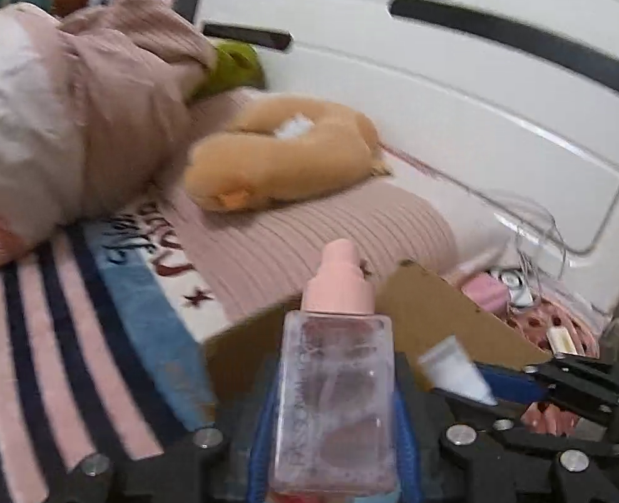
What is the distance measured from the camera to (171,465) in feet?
0.23

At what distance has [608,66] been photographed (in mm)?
399

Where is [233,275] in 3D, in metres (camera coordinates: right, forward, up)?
(-0.091, 0.457, -0.029)

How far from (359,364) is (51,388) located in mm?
390

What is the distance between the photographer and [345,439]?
3.67 inches

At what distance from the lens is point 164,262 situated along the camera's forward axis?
52.9 centimetres

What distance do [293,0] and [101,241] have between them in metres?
0.75

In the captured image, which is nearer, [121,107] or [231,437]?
[231,437]

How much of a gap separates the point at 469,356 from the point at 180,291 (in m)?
0.37

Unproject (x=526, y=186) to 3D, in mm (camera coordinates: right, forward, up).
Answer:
(353, 553, 110)

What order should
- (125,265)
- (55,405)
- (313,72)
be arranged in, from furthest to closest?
(313,72), (125,265), (55,405)

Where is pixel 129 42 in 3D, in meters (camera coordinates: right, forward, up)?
(-0.292, 0.498, 0.333)

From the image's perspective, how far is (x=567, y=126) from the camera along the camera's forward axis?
1.563 feet

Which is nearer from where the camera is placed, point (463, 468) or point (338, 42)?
point (463, 468)

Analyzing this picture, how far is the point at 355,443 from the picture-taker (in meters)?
0.09

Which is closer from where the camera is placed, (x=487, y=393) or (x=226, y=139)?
(x=487, y=393)

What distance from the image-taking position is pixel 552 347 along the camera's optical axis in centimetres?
43.1

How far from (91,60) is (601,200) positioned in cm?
79.2

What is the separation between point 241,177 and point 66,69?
301 millimetres

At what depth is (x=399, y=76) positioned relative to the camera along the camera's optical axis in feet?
2.25

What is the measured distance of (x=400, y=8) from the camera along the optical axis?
641 millimetres

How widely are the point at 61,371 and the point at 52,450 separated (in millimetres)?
102

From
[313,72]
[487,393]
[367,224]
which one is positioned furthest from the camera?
[313,72]
